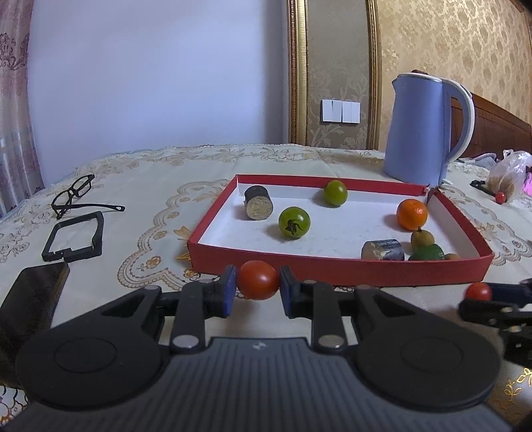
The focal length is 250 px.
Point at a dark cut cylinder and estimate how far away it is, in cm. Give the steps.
Pixel: (257, 203)
Endpoints: (254, 185), (262, 219)
Size in the image = √((262 − 254)² + (219 − 185)²) = 35 px
True size ≈ 4.5 cm
Depth = focal length × true size / size in the image = 250 × 4.5 / 35 = 32.1 cm
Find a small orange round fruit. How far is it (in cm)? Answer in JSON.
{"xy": [412, 213], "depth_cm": 26.7}
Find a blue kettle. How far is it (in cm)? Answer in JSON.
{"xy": [418, 155], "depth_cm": 41.0}
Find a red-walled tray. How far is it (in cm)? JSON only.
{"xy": [224, 239], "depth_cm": 27.3}
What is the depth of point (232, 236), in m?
0.277
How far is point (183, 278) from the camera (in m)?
0.214
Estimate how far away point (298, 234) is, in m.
0.259
